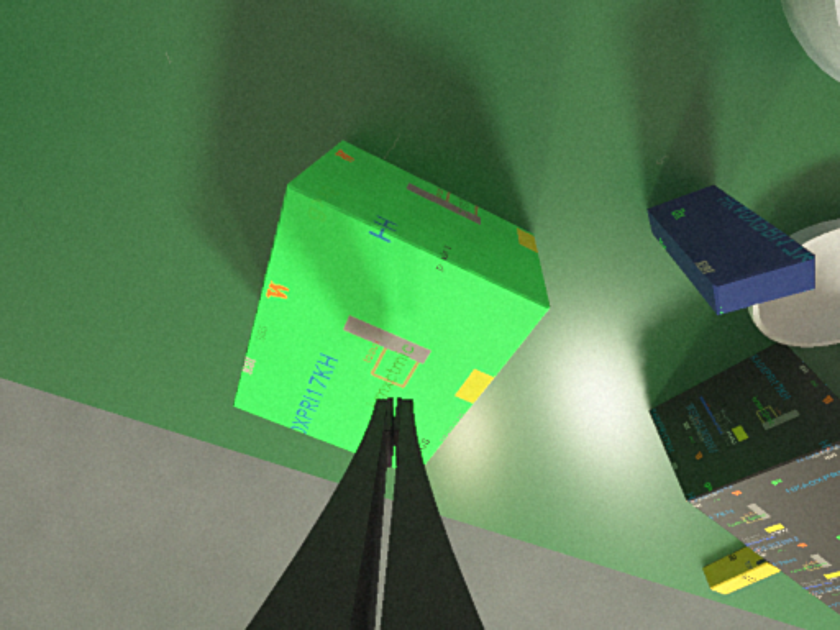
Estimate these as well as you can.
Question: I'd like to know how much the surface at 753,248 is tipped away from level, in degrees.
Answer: 90

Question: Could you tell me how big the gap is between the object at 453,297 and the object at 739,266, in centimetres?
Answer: 4.7

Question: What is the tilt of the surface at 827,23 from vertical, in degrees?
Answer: 1

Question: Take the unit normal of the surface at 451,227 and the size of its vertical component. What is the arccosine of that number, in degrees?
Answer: 90

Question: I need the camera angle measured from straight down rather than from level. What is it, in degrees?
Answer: 36

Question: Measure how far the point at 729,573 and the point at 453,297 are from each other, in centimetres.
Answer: 33.9

